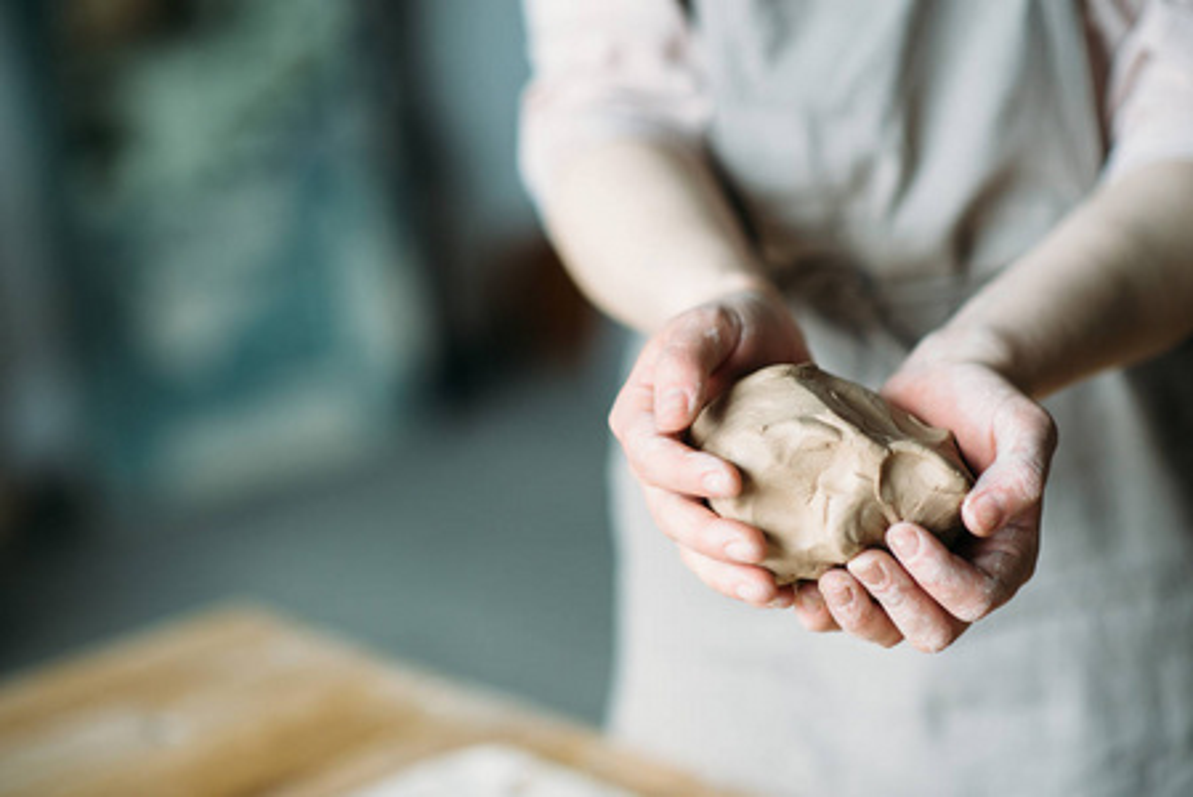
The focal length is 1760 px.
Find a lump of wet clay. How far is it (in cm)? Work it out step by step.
Location: (830, 468)
Edges: (692, 429), (960, 506)
Span in the image = √((960 - 692)² + (506 - 429)²) = 279 px
Real span ≈ 12.0 cm
Depth = focal length × real span / span in the image = 1760 × 12.0 / 279 = 75.7 cm
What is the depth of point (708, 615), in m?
0.957
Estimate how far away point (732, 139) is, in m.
0.915
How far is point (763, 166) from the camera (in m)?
0.913
